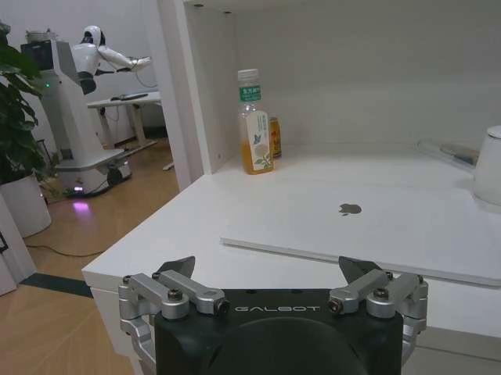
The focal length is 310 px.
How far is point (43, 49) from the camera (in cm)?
234.4
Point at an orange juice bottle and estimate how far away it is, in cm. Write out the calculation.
Position in the image: (253, 119)
Edges: (248, 69), (258, 173)
Span in the image = sqrt((258 - 248)^2 + (173 - 69)^2) = 104 px
True span ≈ 20.2 cm
Depth = focal length * true span / span in the image = 310 * 20.2 / 104 = 60.2 cm
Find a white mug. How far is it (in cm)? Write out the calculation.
Position in the image: (488, 171)
Edges: (486, 133), (486, 201)
Span in the image = 201 - 133 = 68 px
True span ≈ 9.4 cm
Depth = focal length * true span / span in the image = 310 * 9.4 / 68 = 42.9 cm
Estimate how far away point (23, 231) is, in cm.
215.0
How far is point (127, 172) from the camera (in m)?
3.114
